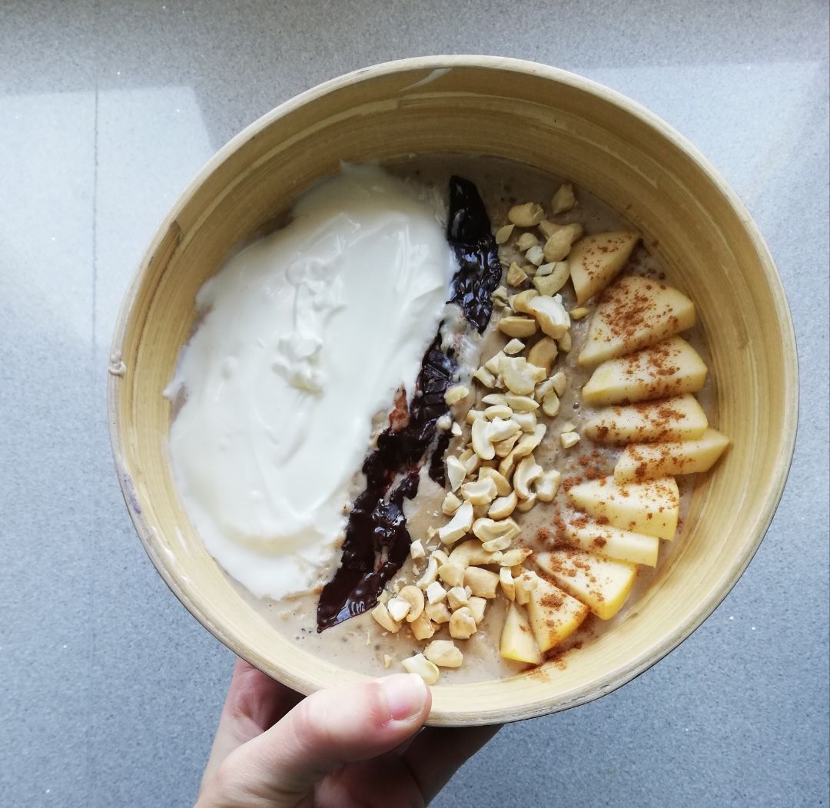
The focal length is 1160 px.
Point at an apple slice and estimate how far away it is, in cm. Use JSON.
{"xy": [646, 375], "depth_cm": 32.7}
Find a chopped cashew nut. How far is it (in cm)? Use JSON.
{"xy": [473, 554], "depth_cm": 32.6}
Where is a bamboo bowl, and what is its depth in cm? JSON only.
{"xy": [537, 141], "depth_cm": 33.3}
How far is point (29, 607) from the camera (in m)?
0.37
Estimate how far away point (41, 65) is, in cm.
38.2
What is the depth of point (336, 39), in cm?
37.7
